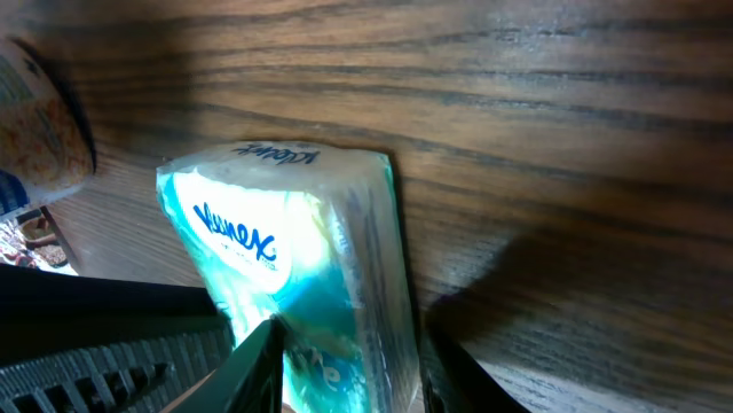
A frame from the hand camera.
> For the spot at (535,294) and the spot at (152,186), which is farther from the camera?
The spot at (152,186)
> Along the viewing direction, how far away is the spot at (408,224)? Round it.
Approx. 8 cm
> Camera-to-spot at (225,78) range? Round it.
Approx. 9 cm
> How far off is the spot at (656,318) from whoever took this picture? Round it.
Approx. 6 cm
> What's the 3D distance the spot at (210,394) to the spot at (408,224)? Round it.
Approx. 5 cm
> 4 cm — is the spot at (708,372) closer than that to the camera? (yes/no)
No
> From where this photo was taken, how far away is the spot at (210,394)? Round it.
Approx. 6 cm
